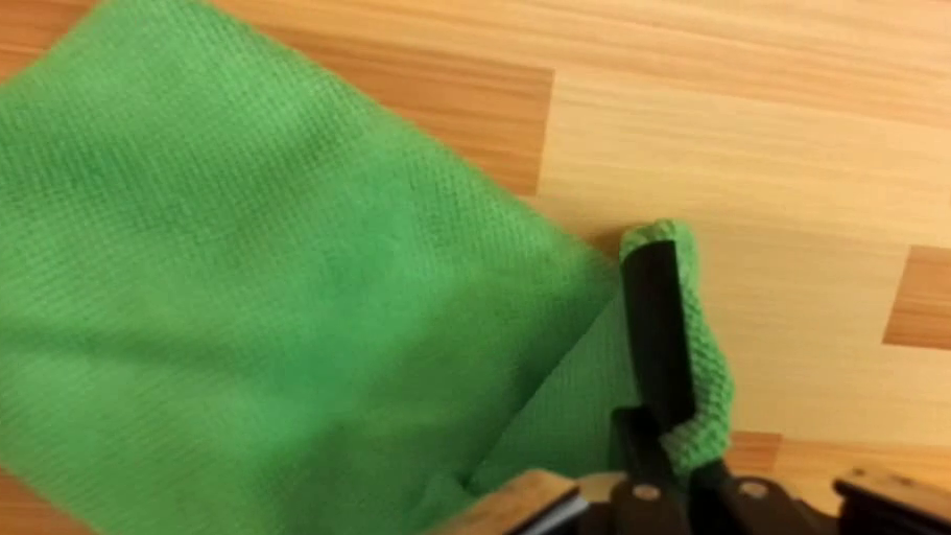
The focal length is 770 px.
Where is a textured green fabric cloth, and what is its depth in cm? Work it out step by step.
Position in the image: (233, 282)
Opposite edges: (82, 520), (370, 100)
Apparent span = √((370 − 82)² + (520 − 100)²) = 509 px
Actual span ≈ 13.1 cm
Distance = focal length × actual span / apparent span = 770 × 13.1 / 509 = 19.8 cm
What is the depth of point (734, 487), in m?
0.13
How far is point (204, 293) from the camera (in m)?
0.19
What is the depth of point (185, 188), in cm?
17.9
